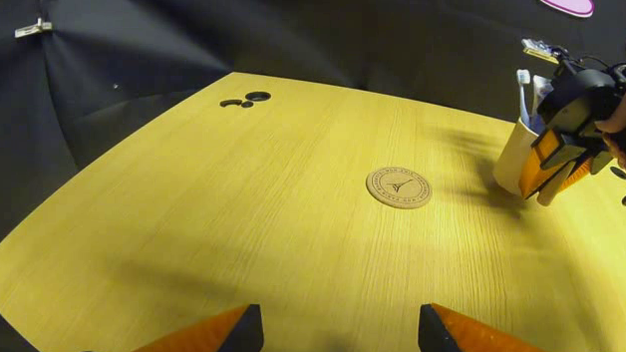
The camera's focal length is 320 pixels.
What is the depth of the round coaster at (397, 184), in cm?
46.2
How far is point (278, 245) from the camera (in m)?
0.323
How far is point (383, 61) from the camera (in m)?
0.667
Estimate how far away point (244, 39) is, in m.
0.671
